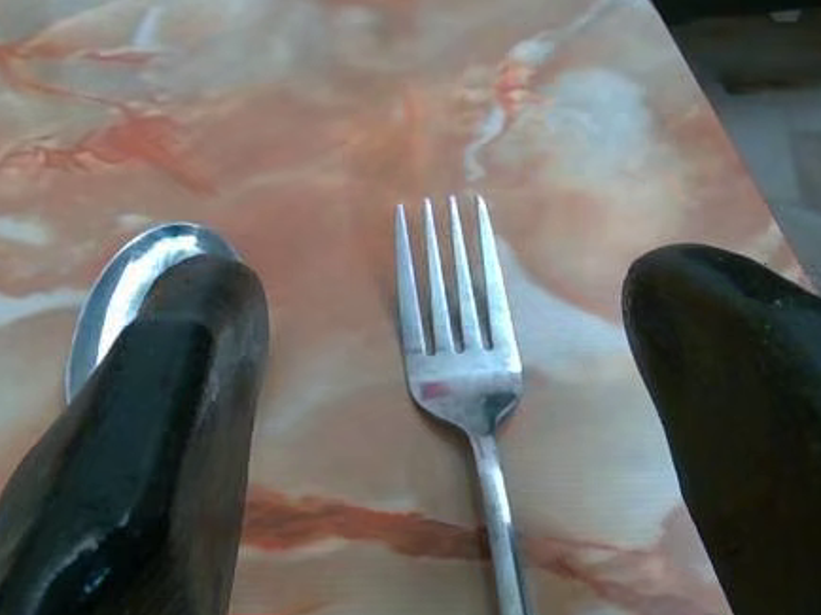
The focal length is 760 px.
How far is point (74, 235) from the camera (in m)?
0.204
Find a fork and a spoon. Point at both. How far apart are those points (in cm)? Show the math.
Fork: at (464, 379), depth ~ 15.7 cm
Spoon: at (157, 248), depth ~ 16.4 cm
Gap across the image ~ 7.0 cm
Depth gap = 16.4 - 15.7 = 0.7 cm
Total distance = sqrt(gap across the image**2 + depth gap**2) = sqrt(7.0**2 + 0.7**2) = 7.0 cm
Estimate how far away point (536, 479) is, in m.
0.142
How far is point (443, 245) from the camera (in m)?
0.186
